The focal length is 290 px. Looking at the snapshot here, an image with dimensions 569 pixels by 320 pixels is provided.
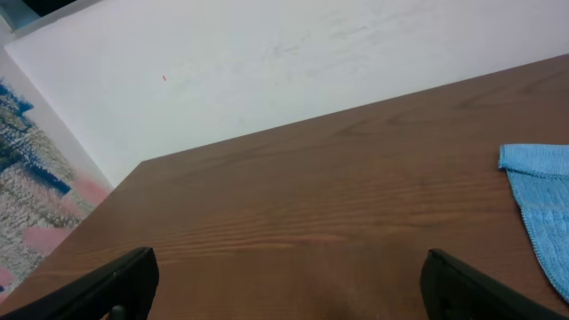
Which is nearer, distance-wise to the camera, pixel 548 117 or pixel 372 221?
pixel 372 221

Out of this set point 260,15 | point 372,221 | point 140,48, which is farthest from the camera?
point 140,48

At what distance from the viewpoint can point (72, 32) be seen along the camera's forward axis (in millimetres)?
602

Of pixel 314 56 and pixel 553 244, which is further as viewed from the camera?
pixel 314 56

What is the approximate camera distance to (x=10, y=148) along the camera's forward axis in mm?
625

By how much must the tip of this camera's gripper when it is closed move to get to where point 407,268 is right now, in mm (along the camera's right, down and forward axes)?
(111, 64, 165)

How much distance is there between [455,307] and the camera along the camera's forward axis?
77mm

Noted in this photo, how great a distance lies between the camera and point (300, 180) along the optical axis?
1.425 feet

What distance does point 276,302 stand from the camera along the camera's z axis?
0.27 metres

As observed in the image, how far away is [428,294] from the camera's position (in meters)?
0.09

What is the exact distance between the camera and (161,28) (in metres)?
0.57

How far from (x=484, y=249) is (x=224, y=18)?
0.54m

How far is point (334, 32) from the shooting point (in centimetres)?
53.8

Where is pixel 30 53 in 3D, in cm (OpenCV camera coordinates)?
(-57.2, -23.9, 63.9)

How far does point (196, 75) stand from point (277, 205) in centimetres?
37.1

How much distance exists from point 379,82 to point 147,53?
0.48 m

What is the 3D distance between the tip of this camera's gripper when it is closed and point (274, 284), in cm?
21.6

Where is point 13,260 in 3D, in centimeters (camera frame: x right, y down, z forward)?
(-57.3, 21.1, 60.2)

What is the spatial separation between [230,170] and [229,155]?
0.07m

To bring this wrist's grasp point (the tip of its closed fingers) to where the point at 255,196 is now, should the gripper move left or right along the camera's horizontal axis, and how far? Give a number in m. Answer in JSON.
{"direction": "left", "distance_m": 0.045}

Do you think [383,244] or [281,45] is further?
[281,45]

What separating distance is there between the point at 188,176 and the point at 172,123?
179 mm

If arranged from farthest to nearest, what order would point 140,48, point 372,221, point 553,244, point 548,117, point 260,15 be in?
point 140,48 → point 260,15 → point 548,117 → point 372,221 → point 553,244

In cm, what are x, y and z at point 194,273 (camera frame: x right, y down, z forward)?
(-10.9, 13.3, 34.0)

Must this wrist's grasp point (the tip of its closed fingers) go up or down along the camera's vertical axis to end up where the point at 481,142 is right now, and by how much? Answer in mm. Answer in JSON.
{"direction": "up", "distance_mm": 57}

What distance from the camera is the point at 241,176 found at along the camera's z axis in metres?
0.50

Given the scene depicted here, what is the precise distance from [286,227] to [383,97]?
0.37 m
